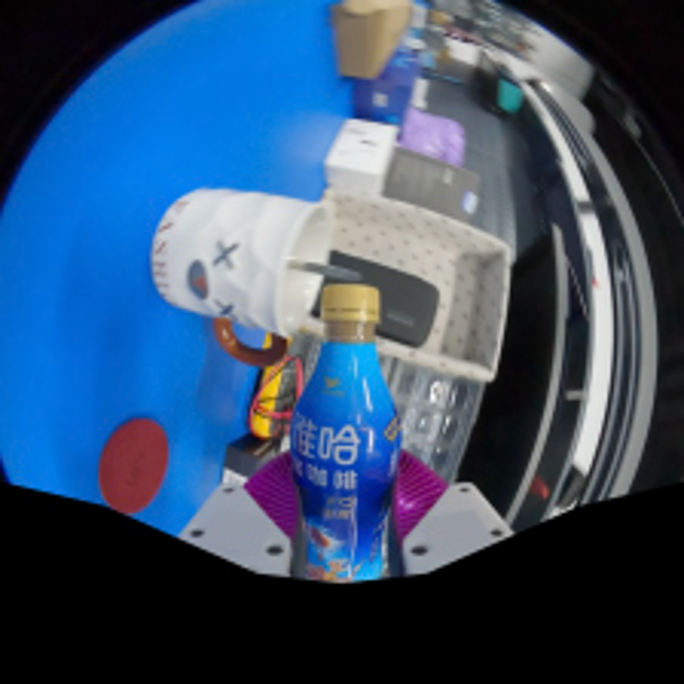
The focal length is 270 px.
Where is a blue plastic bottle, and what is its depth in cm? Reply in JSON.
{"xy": [346, 447], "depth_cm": 9.4}
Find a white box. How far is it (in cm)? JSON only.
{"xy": [358, 157], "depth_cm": 36.7}
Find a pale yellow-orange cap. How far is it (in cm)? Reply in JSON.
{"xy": [340, 303], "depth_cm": 10.2}
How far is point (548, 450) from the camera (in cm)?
45.6
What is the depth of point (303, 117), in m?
0.224
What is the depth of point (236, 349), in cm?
19.2
